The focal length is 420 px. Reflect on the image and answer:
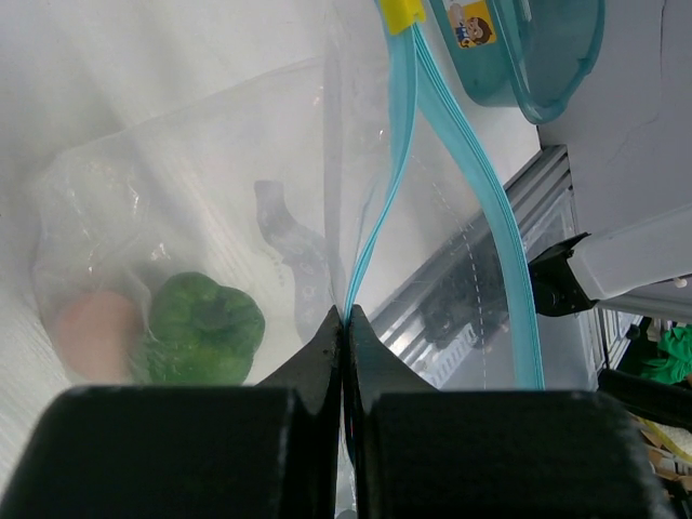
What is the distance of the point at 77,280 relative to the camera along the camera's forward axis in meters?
0.274

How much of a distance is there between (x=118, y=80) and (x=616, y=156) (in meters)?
0.670

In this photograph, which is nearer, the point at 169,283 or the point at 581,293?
the point at 169,283

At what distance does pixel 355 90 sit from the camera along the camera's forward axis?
39.0 cm

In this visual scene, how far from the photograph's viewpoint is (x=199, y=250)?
0.327m

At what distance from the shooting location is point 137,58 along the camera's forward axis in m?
0.273

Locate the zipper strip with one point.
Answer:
(401, 130)

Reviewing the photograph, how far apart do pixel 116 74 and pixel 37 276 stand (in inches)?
5.32

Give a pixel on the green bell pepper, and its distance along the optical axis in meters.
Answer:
(205,330), 0.328 meters

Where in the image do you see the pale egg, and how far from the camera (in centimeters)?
[95,334], 28.1 centimeters

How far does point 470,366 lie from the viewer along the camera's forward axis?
56.8 cm

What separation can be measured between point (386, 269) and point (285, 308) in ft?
0.396

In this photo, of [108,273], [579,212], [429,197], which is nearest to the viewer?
[108,273]

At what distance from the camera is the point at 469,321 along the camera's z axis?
553mm

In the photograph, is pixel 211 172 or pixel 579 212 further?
pixel 579 212

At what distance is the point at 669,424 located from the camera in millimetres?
811

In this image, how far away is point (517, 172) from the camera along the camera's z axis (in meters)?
0.600

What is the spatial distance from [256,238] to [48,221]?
5.84 inches

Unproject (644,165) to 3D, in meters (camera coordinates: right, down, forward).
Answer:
(0.439, -0.144, 0.622)

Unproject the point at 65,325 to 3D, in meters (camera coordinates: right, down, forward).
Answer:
(-0.183, 0.040, 0.269)
